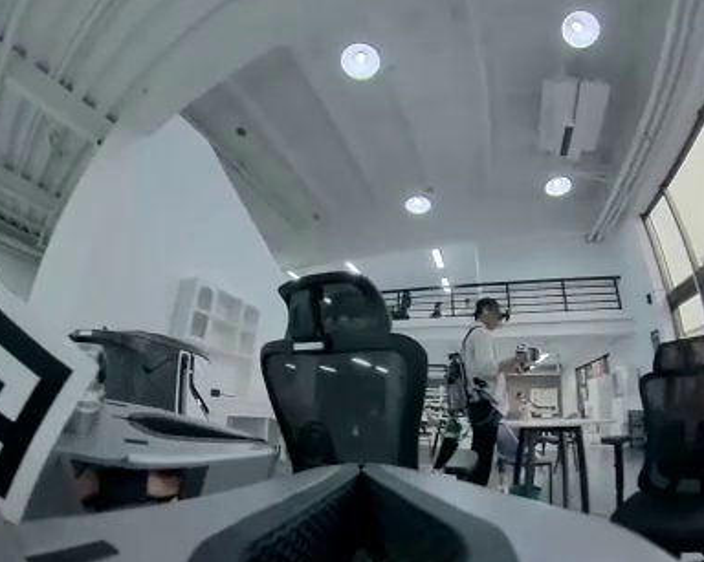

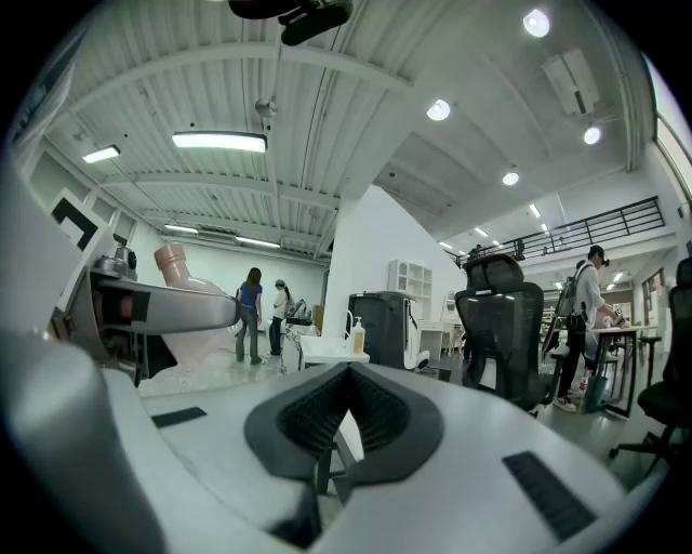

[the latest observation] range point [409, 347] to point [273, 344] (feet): 8.9
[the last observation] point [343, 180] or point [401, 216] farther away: point [401, 216]
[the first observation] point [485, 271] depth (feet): 19.4
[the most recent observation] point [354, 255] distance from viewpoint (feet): 6.8
